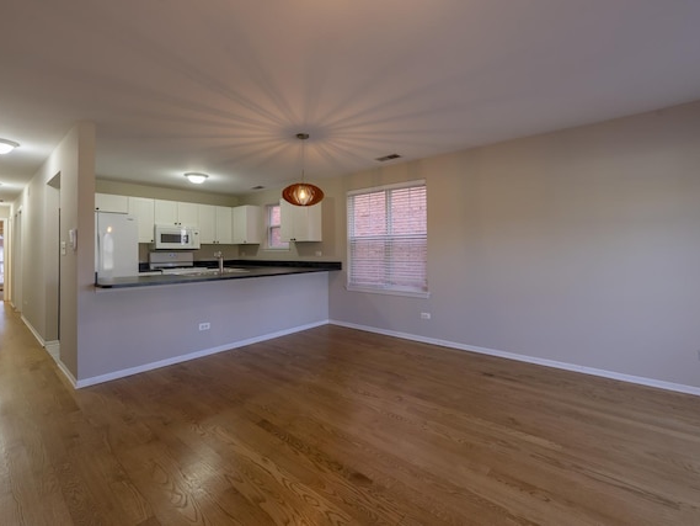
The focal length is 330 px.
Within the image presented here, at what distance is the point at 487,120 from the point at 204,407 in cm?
381

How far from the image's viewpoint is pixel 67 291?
346 cm

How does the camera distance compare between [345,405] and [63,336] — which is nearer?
[345,405]

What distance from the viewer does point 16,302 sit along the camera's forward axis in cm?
711

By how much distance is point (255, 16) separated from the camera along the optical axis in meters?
1.82

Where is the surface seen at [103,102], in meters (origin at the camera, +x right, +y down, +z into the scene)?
(-2.13, -1.38, 2.77)

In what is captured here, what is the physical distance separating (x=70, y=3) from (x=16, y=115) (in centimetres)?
208

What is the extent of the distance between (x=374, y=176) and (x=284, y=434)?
4.00 m

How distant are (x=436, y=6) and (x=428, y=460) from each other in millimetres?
2658

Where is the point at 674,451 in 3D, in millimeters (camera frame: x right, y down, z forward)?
(2133, 1240, 2257)

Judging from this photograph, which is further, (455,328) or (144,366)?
(455,328)

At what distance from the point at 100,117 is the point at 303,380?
3241 millimetres

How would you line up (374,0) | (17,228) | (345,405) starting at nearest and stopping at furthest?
(374,0)
(345,405)
(17,228)

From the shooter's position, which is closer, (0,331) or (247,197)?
(0,331)

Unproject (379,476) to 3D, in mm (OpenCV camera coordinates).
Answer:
(169, 1260, 1962)

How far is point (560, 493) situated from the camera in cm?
185

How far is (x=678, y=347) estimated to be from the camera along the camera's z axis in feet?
10.5

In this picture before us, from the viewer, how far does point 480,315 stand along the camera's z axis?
4329 mm

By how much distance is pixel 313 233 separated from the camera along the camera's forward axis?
5.89 meters

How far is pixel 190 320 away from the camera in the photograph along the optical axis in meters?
3.97

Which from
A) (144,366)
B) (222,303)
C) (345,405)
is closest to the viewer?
(345,405)

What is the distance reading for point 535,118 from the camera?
3.39 metres

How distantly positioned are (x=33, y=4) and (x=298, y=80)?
152 centimetres
